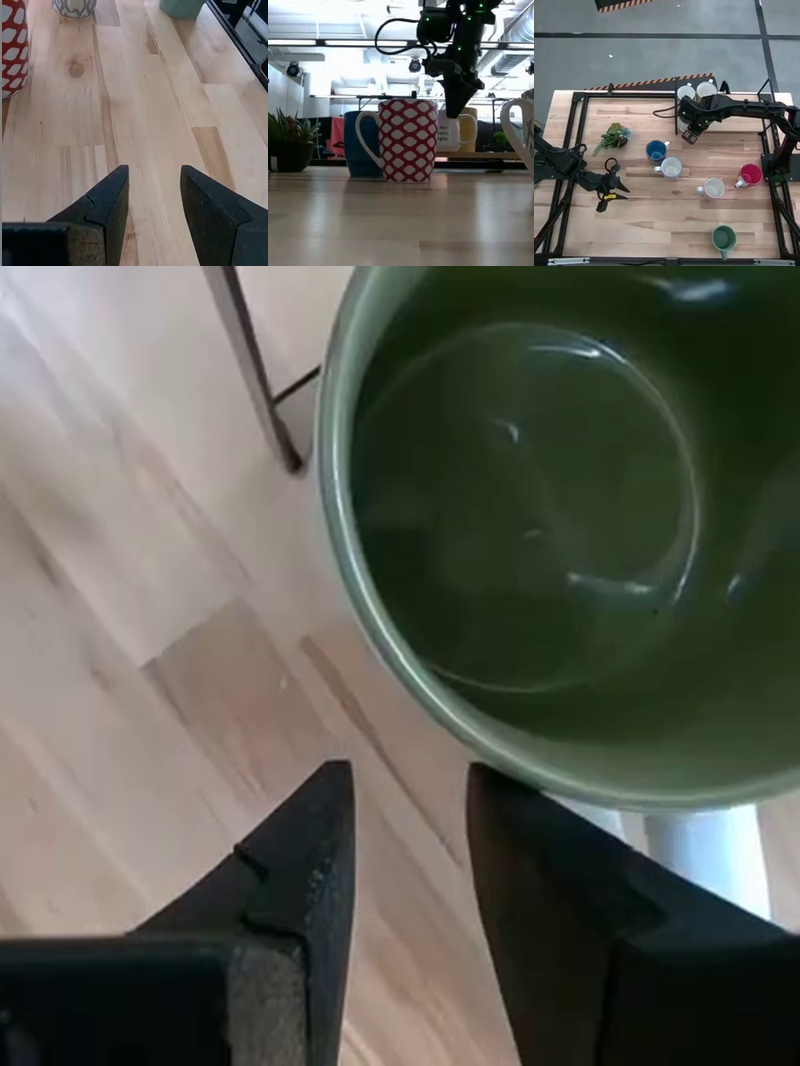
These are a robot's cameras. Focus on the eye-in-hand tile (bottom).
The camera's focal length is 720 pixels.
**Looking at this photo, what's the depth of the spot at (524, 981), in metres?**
0.085 m.

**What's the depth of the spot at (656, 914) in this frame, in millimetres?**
64 mm.

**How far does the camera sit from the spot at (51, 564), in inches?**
8.3 in.

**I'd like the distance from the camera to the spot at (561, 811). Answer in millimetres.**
87 mm.

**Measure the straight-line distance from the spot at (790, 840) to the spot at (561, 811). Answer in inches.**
5.6 in.

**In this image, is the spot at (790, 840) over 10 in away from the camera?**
No.

